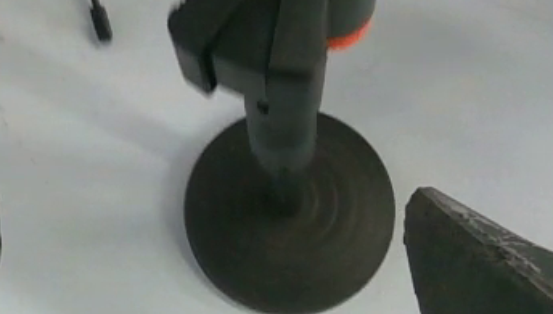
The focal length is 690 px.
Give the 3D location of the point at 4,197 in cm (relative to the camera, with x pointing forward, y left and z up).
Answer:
(38.2, 15.5, -2.3)

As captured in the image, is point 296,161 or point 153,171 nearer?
point 296,161

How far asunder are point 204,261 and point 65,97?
0.131m

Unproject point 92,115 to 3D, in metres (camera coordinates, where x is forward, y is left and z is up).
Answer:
(0.395, 0.108, 0.024)

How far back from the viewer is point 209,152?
37.6 cm

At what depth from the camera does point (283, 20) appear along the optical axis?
0.158m

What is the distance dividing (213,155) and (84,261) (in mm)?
90

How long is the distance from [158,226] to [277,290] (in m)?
0.074

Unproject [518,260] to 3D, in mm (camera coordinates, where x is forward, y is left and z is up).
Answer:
(104, -34, -15)

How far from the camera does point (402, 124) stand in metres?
0.388

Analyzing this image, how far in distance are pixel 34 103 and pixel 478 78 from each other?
10.05 inches

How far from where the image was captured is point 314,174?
36.3 cm

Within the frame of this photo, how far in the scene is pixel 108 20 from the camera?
1.355 ft

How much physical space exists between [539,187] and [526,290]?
0.976 feet

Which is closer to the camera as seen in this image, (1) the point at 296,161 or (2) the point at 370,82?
(1) the point at 296,161

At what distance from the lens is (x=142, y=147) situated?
389 mm

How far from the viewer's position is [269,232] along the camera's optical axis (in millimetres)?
356

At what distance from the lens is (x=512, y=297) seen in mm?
101

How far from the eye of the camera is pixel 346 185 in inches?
14.27

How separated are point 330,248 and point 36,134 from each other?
18.1 centimetres
